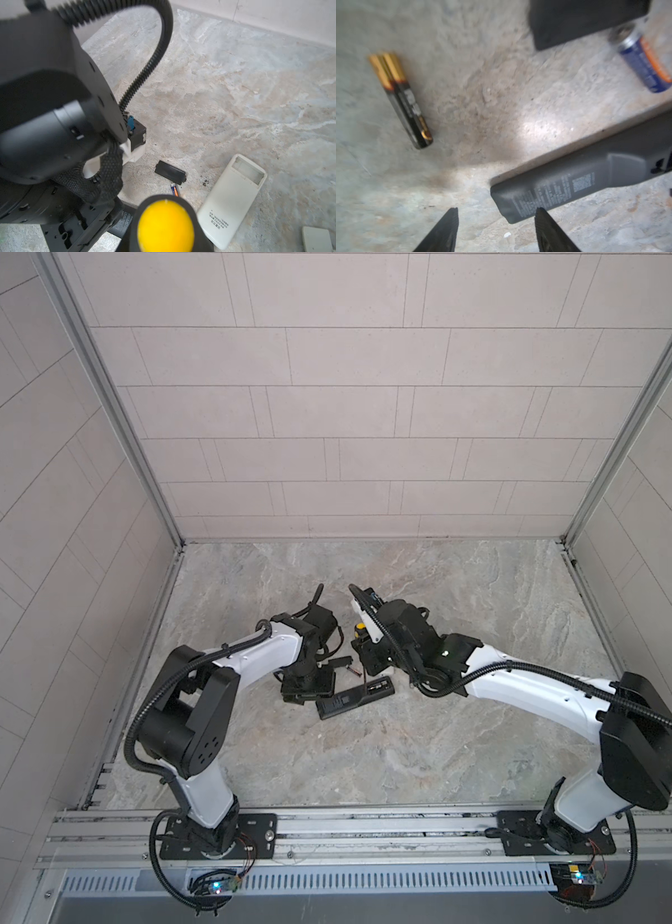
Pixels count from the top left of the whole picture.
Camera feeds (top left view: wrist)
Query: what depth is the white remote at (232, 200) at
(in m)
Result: 0.215 meters, roughly.
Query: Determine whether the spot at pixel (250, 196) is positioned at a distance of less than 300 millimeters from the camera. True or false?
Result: True
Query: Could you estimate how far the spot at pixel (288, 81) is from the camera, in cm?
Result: I'd estimate 31.8 centimeters.
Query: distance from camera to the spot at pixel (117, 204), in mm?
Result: 156 millimeters, roughly.
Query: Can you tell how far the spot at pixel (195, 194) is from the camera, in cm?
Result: The spot at pixel (195, 194) sits about 24.0 centimeters away.
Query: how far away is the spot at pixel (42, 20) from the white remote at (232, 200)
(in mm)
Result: Estimated: 264 millimeters.
